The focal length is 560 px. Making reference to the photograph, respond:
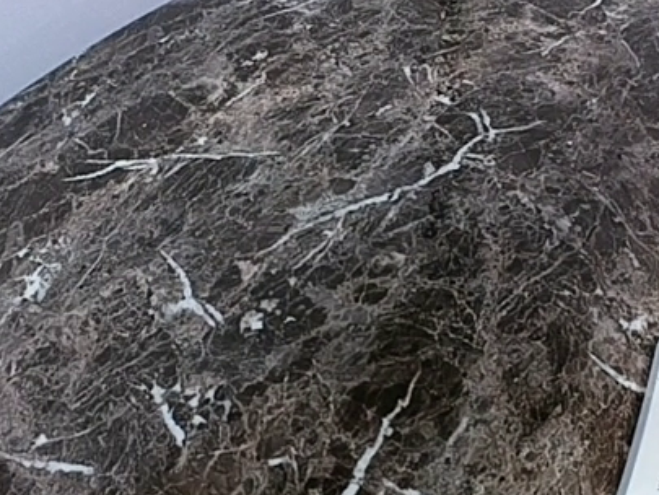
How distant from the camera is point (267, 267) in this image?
33.5cm

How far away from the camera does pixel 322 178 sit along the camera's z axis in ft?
1.222

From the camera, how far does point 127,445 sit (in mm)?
277

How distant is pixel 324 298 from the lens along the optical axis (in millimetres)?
319

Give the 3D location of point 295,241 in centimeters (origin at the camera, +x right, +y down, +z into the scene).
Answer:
(-2.1, -0.4, 34.4)

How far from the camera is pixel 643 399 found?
0.859 ft

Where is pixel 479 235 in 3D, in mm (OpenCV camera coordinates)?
(92, -8, 334)

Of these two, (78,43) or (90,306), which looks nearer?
(90,306)

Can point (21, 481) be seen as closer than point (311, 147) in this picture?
Yes

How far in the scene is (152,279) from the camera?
0.338 meters

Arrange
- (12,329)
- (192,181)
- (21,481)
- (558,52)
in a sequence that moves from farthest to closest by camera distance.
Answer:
1. (558,52)
2. (192,181)
3. (12,329)
4. (21,481)

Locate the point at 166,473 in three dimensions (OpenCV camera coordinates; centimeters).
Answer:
(-8.6, 11.6, 26.6)

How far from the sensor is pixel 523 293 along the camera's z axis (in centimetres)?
30.8

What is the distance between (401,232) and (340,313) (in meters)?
0.066

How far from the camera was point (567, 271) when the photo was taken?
1.028 feet

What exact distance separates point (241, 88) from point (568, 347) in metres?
0.313

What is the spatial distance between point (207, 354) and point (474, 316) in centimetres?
15.1

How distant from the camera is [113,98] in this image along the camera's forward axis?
453 millimetres

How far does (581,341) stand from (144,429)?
247 millimetres

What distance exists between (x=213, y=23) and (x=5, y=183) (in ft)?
0.799

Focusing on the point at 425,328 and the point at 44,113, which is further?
the point at 44,113

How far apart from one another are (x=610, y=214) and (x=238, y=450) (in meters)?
0.272

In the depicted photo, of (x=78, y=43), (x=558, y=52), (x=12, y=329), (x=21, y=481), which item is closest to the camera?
(x=21, y=481)
